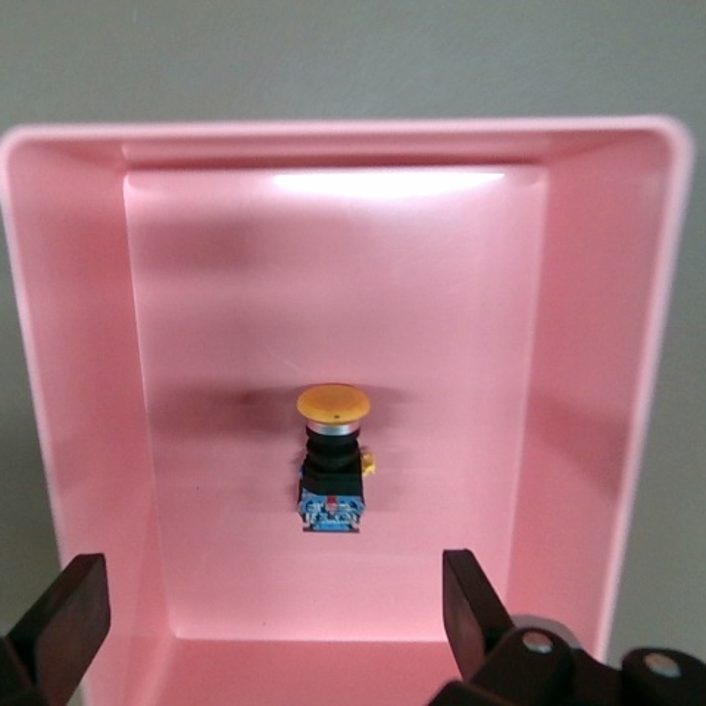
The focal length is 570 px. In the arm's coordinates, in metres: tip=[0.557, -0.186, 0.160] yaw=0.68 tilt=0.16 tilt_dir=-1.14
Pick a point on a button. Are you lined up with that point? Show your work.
Button: at (333, 456)
Spot straight below the gripper: (303, 379)
Offset right in the image: about 0.017 m
Offset up in the image: about -0.035 m
Image right, in the arm's axes = (cos(yaw), sin(yaw)) = (cos(0.68), sin(0.68)) = (0.778, 0.629)
Image up, in the arm's axes = (-sin(yaw), cos(yaw)) = (-0.629, 0.778)
Move = offset right * image right + offset up * image up = 0.017 * (0.778, 0.629) + (-0.035) * (-0.629, 0.778) = (0.035, -0.017) m
Goal = tip + move = (0.557, -0.186) + (0.035, -0.017) = (0.592, -0.203) m
Length of the move = sqrt(0.035^2 + (-0.017)^2) = 0.039 m
Lined up (within 0.02 m)? 0.039 >= 0.02, so no
